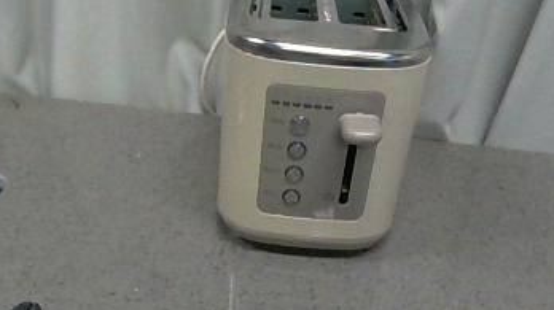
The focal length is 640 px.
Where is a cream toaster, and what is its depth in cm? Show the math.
Location: (328, 54)
Opposite edges: (220, 100), (415, 114)
Size in pixels = √((415 − 220)² + (114 − 100)²) = 196 px
Physical size ≈ 14.4 cm
Distance = focal length × physical size ÷ size in pixels = 640 × 14.4 ÷ 196 = 47.0 cm
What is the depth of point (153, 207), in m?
0.585
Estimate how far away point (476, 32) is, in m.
0.642
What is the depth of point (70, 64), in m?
0.748
